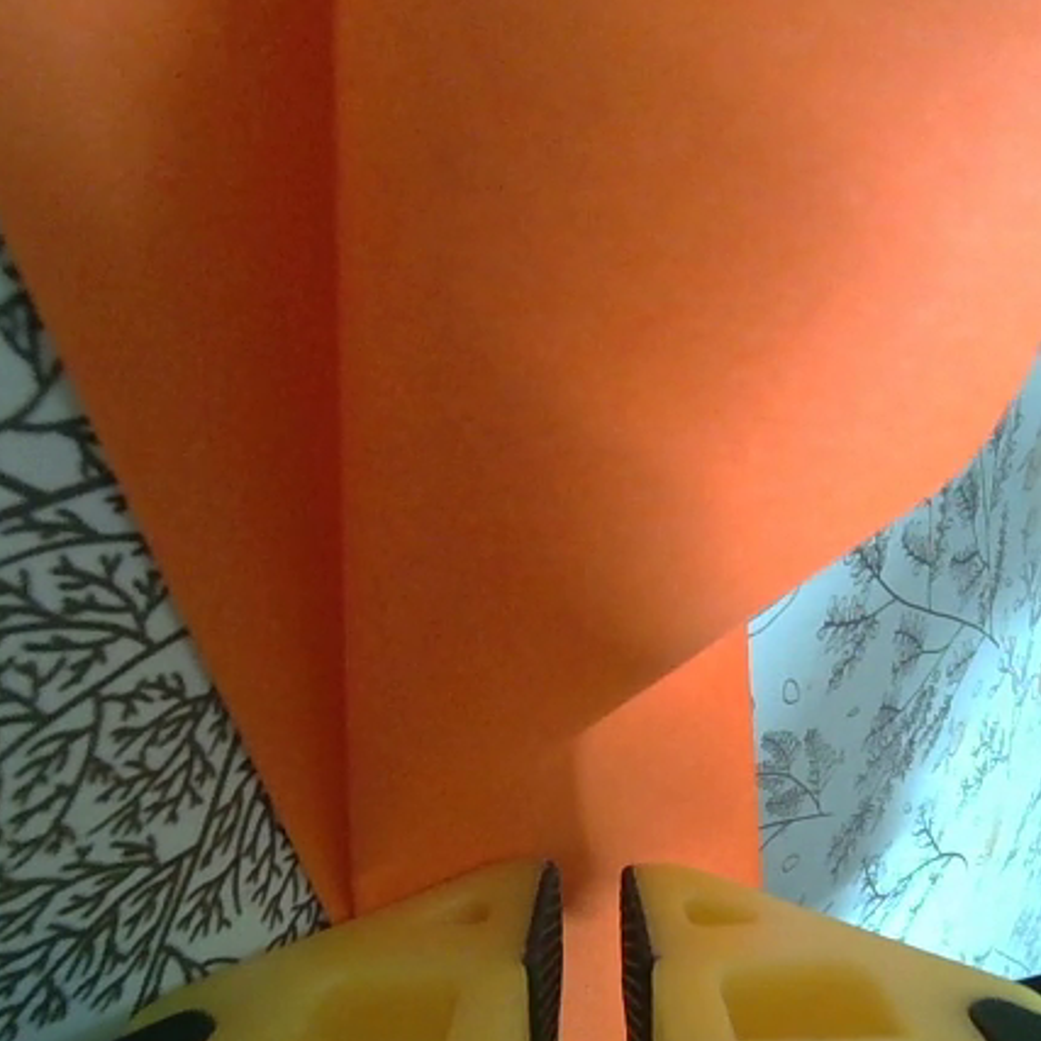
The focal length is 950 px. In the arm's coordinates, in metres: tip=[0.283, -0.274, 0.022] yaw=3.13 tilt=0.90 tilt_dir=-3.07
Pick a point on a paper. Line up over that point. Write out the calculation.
Paper: at (637, 340)
Going straight down, the gripper lands at: (589, 904)
Gap right in the image ≈ -0.006 m (measured in the arm's xy plane; from this camera angle, the point appears right of the landing spot)
Gap up in the image ≈ 0.057 m
Image right, in the arm's axes = (cos(yaw), sin(yaw)) = (cos(3.13), sin(3.13)) = (-1.000, 0.012)
Image up, in the arm's axes = (-sin(yaw), cos(yaw)) = (-0.012, -1.000)
Move = gap right × image right + gap up × image up = -0.006 × (-1.000, 0.012) + 0.057 × (-0.012, -1.000) = (0.005, -0.057) m
Target = tip + move = (0.283, -0.274) + (0.005, -0.057) = (0.288, -0.331) m
Distance to move = √(0.005² + (-0.057)²) = 0.057 m
Already lined up (within 0.02 m)? 0.057 ≥ 0.02, so no
